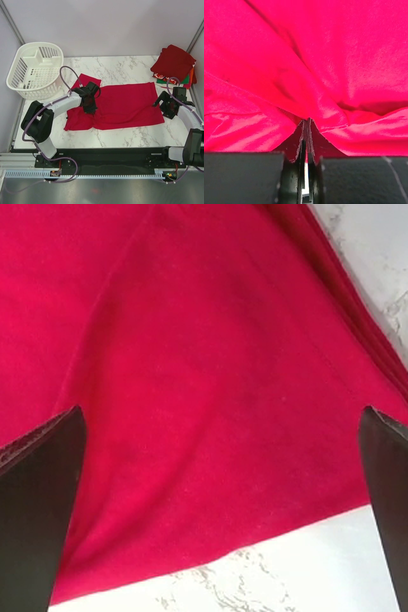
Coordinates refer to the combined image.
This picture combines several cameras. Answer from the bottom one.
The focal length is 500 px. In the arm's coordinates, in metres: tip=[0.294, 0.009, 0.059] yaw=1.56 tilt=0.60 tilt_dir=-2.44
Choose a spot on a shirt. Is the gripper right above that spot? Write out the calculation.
Shirt: pixel (12, 238)
Where the gripper would land: (272, 360)
Error right in the picture ≈ -0.121 m
Error up in the picture ≈ 0.038 m
Picture right, in the arm's axes = (cos(yaw), sin(yaw)) = (cos(1.56), sin(1.56)) = (0.011, 1.000)
Picture up, in the arm's axes = (-sin(yaw), cos(yaw)) = (-1.000, 0.011)
Move = error right × picture right + error up × picture up = -0.121 × (0.011, 1.000) + 0.038 × (-1.000, 0.011) = (-0.039, -0.121) m
Goal = tip + move = (0.294, 0.009) + (-0.039, -0.121) = (0.255, -0.112) m
Length of the move = √((-0.039)² + (-0.121)²) = 0.127 m
Lined up (within 0.02 m)? 0.127 ≥ 0.02, so no
